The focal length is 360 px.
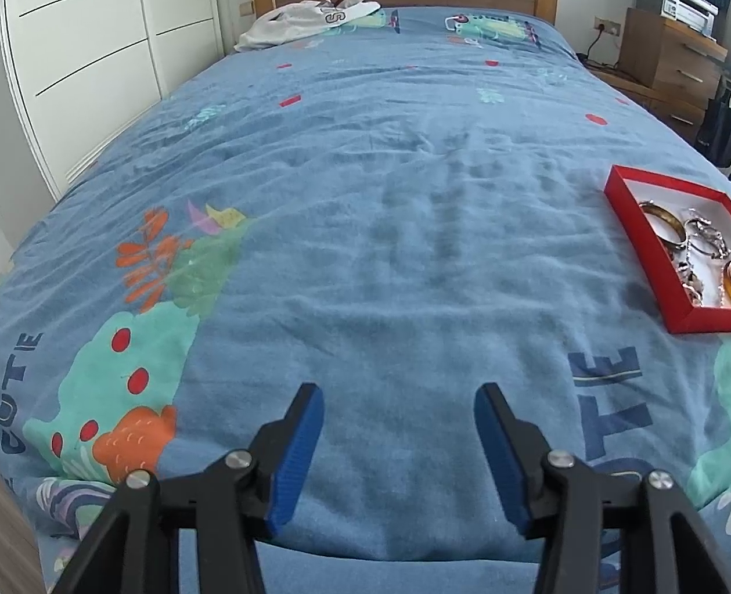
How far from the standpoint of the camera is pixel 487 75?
64.6 centimetres

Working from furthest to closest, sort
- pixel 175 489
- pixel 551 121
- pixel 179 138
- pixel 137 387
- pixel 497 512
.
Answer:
pixel 179 138
pixel 551 121
pixel 137 387
pixel 497 512
pixel 175 489

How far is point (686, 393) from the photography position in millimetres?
173

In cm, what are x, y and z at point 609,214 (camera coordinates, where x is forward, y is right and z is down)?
(29.3, 24.6, -8.5)

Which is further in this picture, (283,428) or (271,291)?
(271,291)

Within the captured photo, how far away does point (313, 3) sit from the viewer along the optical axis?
116.9 cm

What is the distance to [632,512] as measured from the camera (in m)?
0.05

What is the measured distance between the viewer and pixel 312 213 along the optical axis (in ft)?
1.07

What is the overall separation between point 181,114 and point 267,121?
1.034 ft

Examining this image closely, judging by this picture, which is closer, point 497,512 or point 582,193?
point 497,512

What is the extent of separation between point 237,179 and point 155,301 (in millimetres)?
176

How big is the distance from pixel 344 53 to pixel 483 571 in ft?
3.62

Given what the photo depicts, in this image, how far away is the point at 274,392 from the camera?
217mm

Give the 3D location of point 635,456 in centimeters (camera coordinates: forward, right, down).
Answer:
(16.2, 17.0, 10.4)

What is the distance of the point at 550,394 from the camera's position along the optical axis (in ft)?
0.65

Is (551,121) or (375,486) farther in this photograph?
(551,121)

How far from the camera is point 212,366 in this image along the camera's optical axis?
0.761 ft

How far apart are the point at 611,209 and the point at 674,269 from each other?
114 mm

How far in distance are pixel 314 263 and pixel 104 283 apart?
0.783 ft

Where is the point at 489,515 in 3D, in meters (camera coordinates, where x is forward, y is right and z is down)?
(0.162, 0.066, 0.122)

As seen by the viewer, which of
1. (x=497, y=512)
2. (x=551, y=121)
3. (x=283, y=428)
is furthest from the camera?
(x=551, y=121)

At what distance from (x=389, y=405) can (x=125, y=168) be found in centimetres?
60.5

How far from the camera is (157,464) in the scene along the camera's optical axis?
18.2 cm
